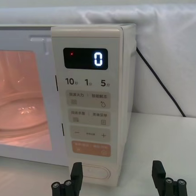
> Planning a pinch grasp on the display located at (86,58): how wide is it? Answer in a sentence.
Edge to edge, the display located at (86,58) spans 2.3 centimeters.
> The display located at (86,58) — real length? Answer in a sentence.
At its longest, the display located at (86,58) measures roughly 5.2 centimeters.
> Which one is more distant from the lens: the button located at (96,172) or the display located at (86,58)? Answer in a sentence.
Between the button located at (96,172) and the display located at (86,58), the one lying at greater depth is the button.
